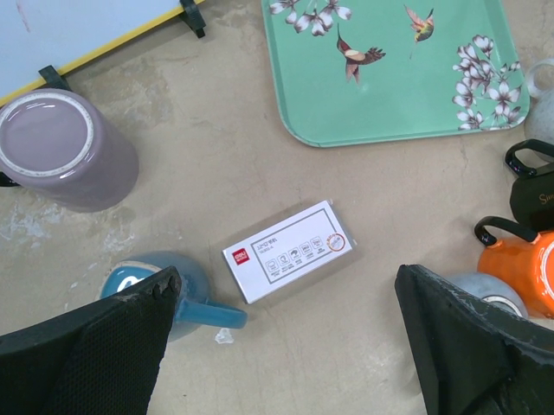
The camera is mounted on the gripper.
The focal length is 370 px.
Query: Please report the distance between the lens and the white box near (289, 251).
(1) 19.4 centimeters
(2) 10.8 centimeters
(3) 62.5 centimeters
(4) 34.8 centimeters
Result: (4)
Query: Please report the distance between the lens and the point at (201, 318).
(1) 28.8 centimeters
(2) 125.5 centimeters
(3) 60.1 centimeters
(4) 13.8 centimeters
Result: (1)
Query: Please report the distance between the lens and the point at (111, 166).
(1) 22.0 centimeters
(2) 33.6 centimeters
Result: (2)
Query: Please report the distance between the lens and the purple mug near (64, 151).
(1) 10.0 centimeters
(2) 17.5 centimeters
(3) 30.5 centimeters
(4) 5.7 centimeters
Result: (3)
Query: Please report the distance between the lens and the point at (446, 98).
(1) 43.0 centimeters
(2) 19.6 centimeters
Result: (1)
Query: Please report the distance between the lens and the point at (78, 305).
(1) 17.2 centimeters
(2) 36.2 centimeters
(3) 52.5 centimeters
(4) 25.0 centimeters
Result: (2)
